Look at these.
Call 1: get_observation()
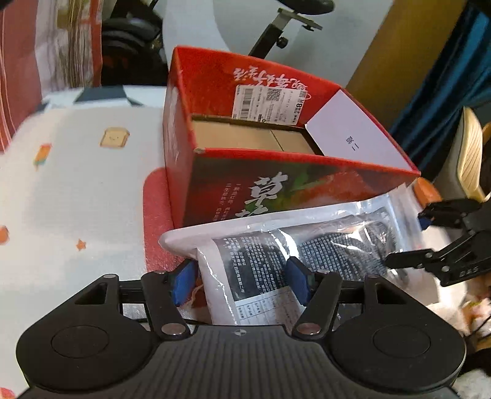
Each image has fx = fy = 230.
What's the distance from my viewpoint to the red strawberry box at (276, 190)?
182 millimetres

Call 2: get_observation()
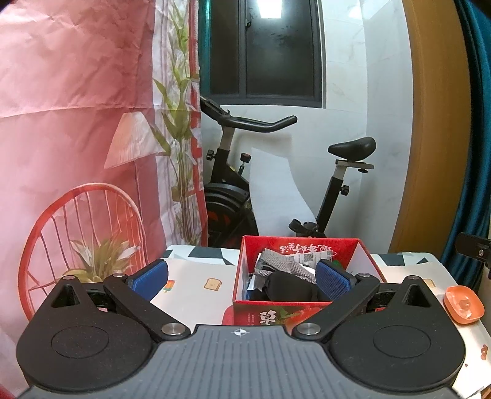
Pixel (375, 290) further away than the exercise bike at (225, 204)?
No

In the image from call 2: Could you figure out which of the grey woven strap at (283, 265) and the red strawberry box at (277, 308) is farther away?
The grey woven strap

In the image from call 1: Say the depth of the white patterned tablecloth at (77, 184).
226 millimetres

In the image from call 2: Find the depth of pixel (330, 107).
1183 millimetres

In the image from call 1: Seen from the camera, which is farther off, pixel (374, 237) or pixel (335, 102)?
Pixel (335, 102)

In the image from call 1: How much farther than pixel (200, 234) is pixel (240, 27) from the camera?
724 millimetres

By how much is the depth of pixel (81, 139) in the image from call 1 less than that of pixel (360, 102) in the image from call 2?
865 millimetres

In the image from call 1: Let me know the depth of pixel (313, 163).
165 millimetres

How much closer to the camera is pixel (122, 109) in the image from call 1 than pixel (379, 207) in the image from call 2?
707 millimetres

